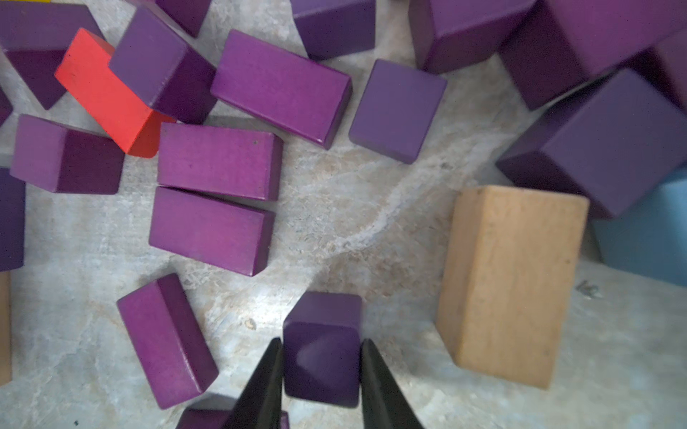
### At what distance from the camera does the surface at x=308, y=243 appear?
~0.125 m

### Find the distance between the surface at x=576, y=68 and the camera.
~0.084 m

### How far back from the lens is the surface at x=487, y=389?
~0.115 m

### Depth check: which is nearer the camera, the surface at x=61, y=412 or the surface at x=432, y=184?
The surface at x=432, y=184

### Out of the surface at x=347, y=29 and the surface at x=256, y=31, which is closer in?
The surface at x=347, y=29

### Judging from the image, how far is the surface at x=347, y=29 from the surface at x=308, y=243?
~0.092 m

